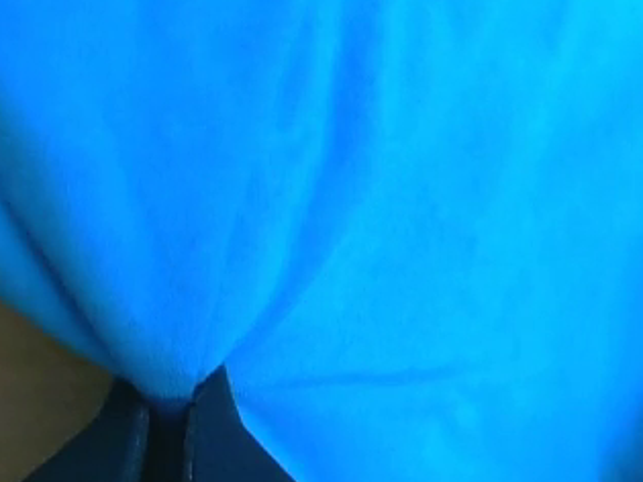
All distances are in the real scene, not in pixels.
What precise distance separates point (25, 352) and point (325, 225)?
0.217 ft

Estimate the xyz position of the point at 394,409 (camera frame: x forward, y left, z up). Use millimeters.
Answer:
(190, -17, -40)

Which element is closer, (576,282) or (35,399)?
(35,399)

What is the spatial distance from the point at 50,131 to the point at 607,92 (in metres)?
0.16

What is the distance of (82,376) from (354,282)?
62 millimetres

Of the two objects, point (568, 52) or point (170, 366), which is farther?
point (568, 52)

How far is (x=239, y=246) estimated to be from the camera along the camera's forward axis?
0.491 ft

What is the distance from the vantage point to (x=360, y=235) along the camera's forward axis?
178mm

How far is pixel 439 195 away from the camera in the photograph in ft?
0.64

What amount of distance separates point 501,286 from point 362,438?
0.06m

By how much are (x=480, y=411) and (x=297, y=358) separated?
64 millimetres

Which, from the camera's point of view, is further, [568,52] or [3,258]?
[568,52]

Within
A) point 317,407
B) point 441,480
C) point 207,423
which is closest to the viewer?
point 207,423

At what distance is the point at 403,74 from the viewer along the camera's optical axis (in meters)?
0.18

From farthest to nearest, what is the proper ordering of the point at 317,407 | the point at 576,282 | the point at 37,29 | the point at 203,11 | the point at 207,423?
the point at 576,282, the point at 317,407, the point at 203,11, the point at 37,29, the point at 207,423

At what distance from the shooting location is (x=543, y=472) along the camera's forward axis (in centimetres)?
22.7

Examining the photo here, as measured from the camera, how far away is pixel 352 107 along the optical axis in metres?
0.17

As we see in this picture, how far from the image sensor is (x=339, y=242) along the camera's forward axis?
0.17 m

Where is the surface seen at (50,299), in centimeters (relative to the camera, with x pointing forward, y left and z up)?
(12.9, 4.5, -1.0)

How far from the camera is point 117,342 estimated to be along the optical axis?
0.13m

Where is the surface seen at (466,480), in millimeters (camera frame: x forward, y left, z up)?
(206, -36, -61)

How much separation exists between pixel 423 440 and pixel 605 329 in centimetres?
7.6

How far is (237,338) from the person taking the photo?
149 millimetres
